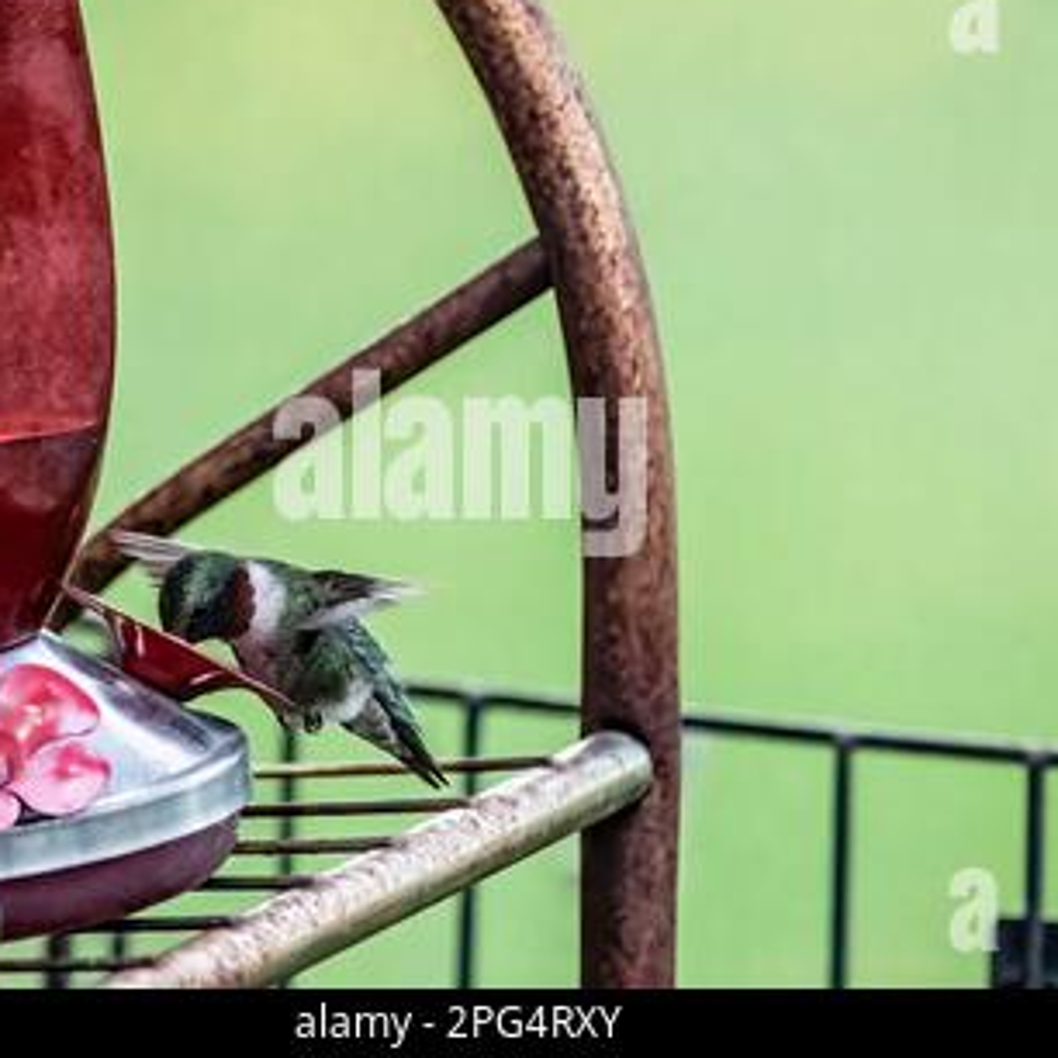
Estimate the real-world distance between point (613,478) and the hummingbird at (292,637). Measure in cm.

13.7

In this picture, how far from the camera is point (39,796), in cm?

77.4

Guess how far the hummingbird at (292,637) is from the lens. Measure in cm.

86.4

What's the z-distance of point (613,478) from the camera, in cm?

98.1

